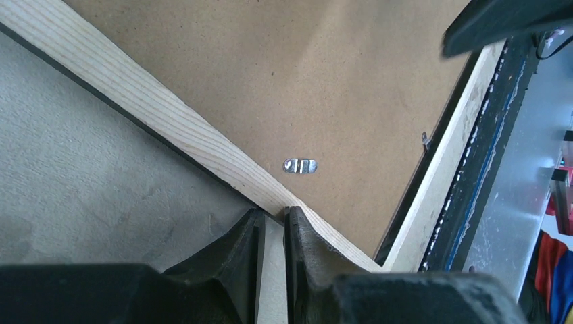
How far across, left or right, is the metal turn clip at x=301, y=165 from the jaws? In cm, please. From here, 1.4 centimetres right.
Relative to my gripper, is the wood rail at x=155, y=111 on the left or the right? Easy: left.
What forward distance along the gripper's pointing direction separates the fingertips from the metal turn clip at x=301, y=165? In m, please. I'd say 0.029 metres.
